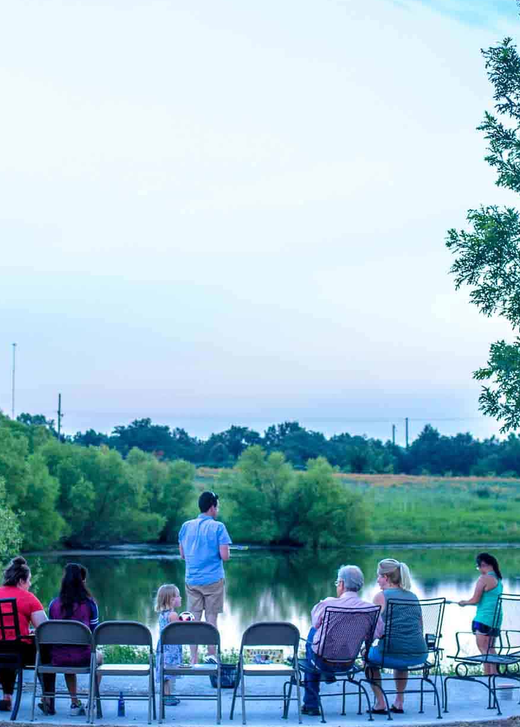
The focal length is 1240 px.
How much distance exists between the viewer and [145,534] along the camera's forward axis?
69.3 metres

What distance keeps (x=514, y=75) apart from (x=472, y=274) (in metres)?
2.58

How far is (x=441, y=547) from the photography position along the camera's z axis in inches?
2614

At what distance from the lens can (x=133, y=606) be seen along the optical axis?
1336 inches

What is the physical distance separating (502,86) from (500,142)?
2.27ft

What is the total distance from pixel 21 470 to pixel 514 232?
49.0m

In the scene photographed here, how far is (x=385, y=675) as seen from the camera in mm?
11239

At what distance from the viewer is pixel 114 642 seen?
9.25 metres

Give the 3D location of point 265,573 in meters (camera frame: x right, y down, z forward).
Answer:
(0.19, 8.35, 50.08)

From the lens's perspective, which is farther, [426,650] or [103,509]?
[103,509]

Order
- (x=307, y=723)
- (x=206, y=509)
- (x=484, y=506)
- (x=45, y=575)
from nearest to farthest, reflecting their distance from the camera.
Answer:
(x=307, y=723) → (x=206, y=509) → (x=45, y=575) → (x=484, y=506)

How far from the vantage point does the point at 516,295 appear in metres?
14.5

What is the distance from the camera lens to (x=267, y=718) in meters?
9.70

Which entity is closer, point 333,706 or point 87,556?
point 333,706

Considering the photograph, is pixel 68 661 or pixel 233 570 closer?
pixel 68 661

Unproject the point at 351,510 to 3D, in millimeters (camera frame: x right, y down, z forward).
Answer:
(4916, 7926, 67833)

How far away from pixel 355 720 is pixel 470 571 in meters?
40.0

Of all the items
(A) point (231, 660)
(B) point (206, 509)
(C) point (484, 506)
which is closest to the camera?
(B) point (206, 509)

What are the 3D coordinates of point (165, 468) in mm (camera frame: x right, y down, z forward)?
(-5687, 6324, 75244)

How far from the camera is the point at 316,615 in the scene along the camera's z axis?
9804 millimetres

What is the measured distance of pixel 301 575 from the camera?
163 feet

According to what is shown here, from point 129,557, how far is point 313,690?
52056mm

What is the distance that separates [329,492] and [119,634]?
5948cm
